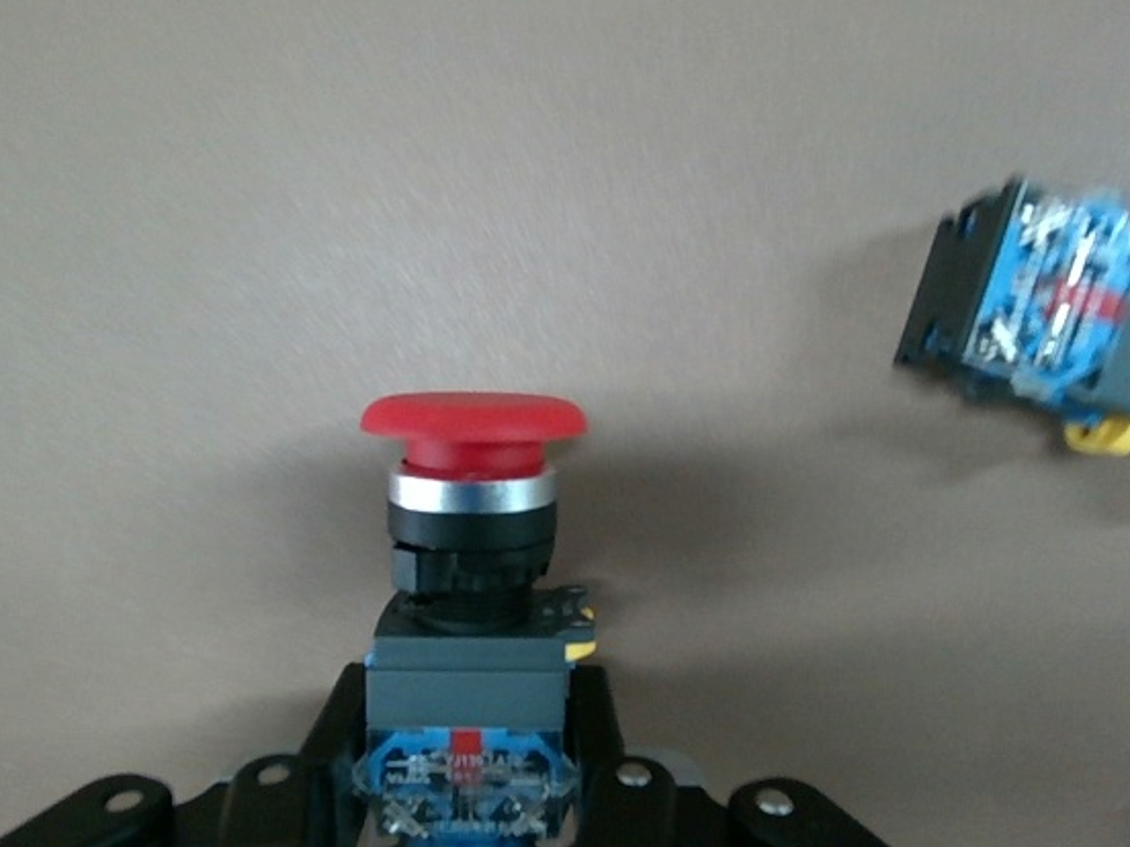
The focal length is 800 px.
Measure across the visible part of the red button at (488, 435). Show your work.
True span ≈ 3.3 cm
Edge pixels: (392, 435), (572, 435)
Span in the image = 572 − 392 = 180 px
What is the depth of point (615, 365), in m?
0.16
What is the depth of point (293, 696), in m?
0.16
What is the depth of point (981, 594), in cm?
16.1
